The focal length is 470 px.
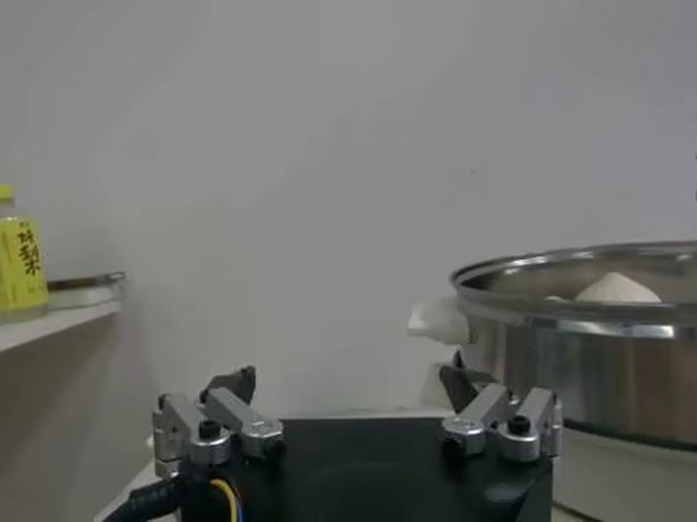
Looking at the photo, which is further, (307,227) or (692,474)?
(307,227)

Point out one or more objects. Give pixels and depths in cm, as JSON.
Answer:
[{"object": "steamer wall", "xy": [619, 376], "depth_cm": 24.3}]

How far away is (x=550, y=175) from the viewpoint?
1.966 ft

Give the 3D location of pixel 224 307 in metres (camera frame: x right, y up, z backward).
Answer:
(-0.177, -0.066, -0.656)

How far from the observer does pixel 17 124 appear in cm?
65.1

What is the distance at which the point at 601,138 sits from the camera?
1.930 ft

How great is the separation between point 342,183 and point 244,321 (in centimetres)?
23.7

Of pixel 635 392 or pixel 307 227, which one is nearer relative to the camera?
pixel 635 392

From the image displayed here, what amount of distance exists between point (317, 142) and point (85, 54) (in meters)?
0.352

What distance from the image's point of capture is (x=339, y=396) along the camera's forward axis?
2.170 ft

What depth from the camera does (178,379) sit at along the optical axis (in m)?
0.675

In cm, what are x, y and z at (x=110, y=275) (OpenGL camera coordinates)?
(-32.6, -2.0, -61.8)

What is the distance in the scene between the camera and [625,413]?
244 mm

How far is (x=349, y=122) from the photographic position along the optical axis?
2.012 ft

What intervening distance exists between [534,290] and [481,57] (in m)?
0.305

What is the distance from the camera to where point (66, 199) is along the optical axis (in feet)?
2.158

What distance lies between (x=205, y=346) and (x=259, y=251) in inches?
6.39

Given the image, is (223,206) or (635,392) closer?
(635,392)
